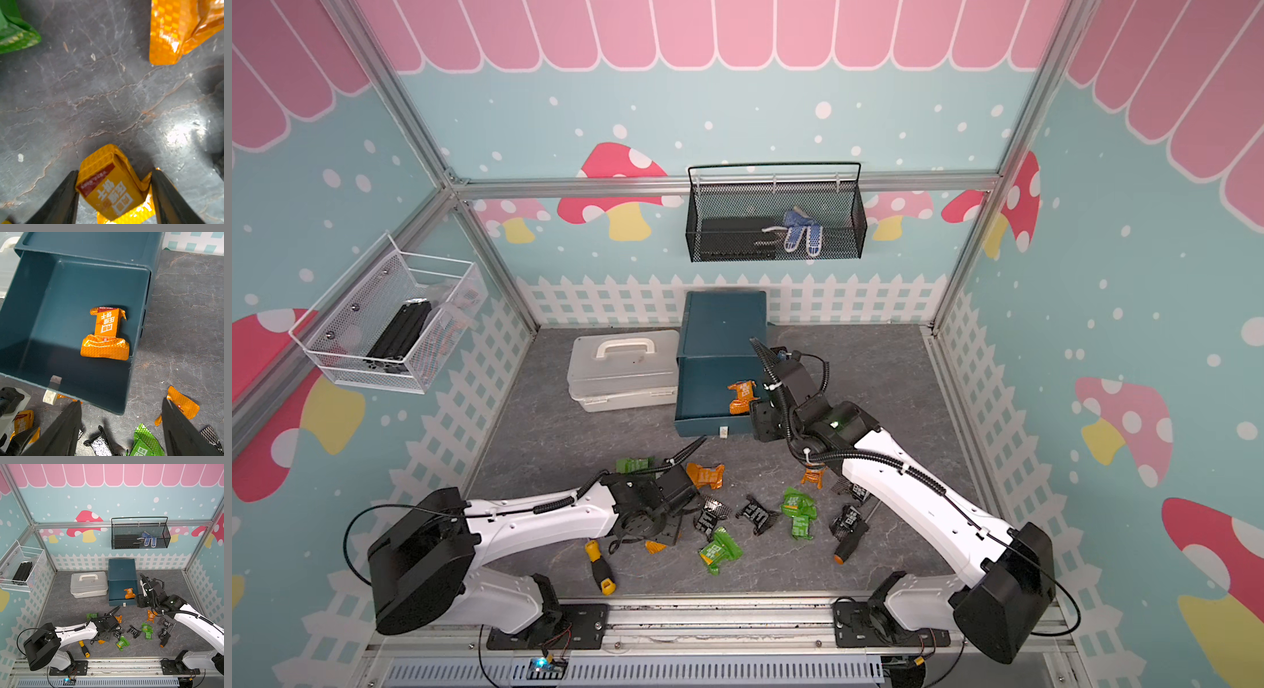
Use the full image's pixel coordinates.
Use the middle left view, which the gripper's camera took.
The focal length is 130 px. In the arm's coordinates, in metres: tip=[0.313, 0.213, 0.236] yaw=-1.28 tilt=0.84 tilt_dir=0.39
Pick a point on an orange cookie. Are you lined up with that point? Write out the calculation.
Orange cookie: at (106, 334)
Where the gripper would land, going straight down: (124, 406)
Offset right in the picture: about -0.026 m
Offset up in the picture: about 0.083 m
Picture right, in the arm's axes = (cos(yaw), sin(yaw)) = (cos(-1.28), sin(-1.28)) = (0.287, -0.958)
Picture up, in the arm's axes = (-sin(yaw), cos(yaw)) = (0.958, 0.287)
Move = offset right * picture right + offset up * picture up = -0.026 * (0.287, -0.958) + 0.083 * (0.958, 0.287) = (0.072, 0.049) m
Target = tip + move = (0.313, 0.213) + (0.072, 0.049) = (0.385, 0.262) m
Distance to move = sqrt(0.072^2 + 0.049^2) = 0.087 m
Lined up (within 0.02 m)? 0.087 >= 0.02, so no
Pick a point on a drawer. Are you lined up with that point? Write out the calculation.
Drawer: at (67, 309)
Where the gripper would land, going straight down: (124, 406)
Offset right in the picture: about -0.098 m
Offset up in the picture: about 0.134 m
Picture right, in the arm's axes = (cos(yaw), sin(yaw)) = (cos(-1.28), sin(-1.28)) = (0.287, -0.958)
Picture up, in the arm's axes = (-sin(yaw), cos(yaw)) = (0.958, 0.287)
Move = offset right * picture right + offset up * picture up = -0.098 * (0.287, -0.958) + 0.134 * (0.958, 0.287) = (0.100, 0.132) m
Target = tip + move = (0.313, 0.213) + (0.100, 0.132) = (0.413, 0.345) m
Distance to move = sqrt(0.100^2 + 0.132^2) = 0.166 m
Lined up (within 0.02 m)? 0.166 >= 0.02, so no
